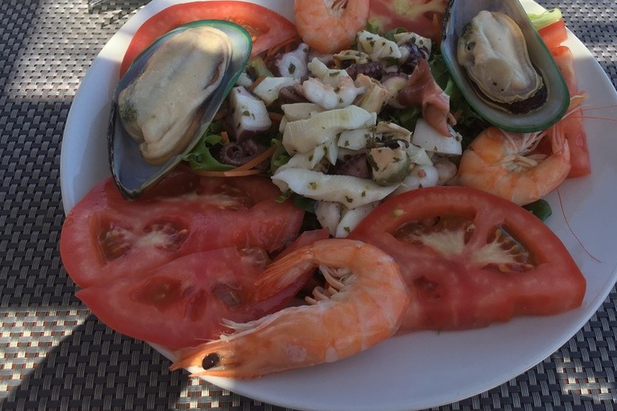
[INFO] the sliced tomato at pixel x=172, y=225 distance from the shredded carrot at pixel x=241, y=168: 1.7 inches
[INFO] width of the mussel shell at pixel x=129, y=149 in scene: 1.8 inches
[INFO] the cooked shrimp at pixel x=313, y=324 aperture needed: 1.8 inches
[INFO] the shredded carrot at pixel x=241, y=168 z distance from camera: 15.3 inches
